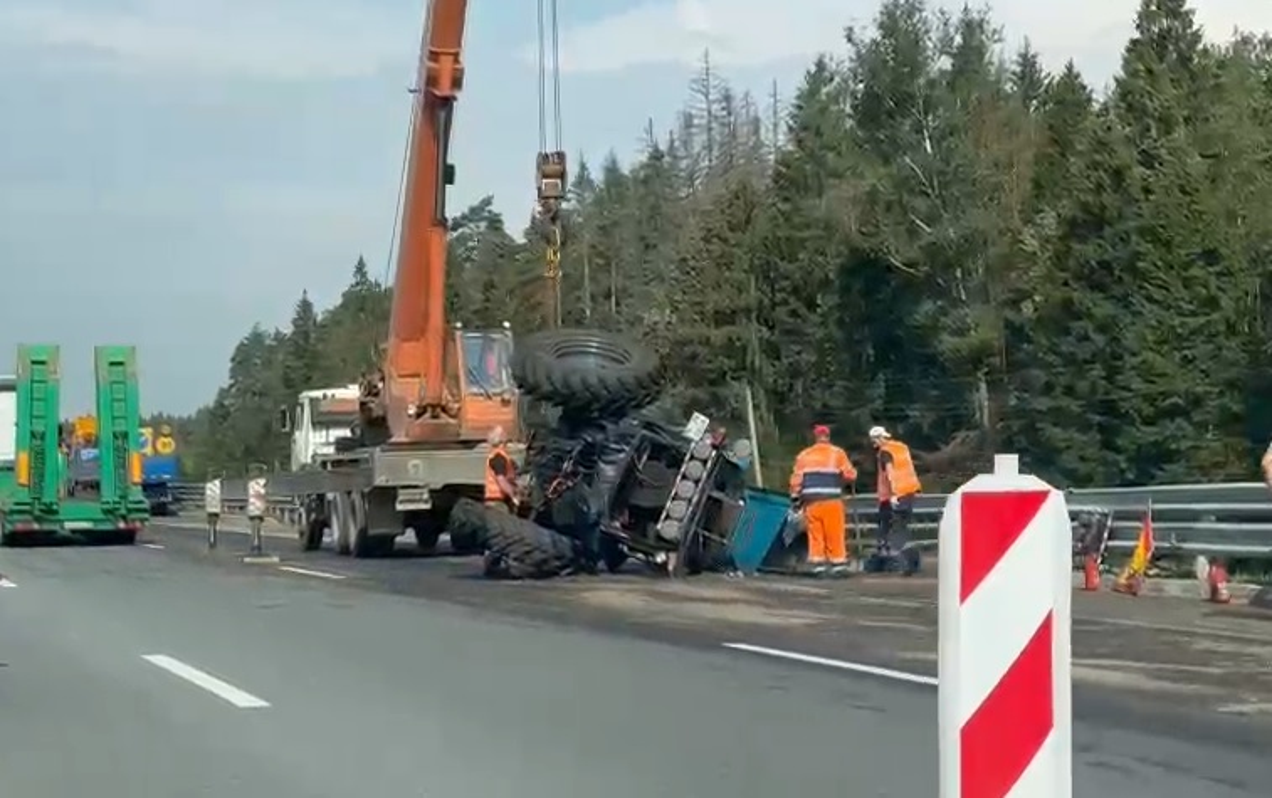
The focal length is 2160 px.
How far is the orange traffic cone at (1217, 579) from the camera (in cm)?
1870.3
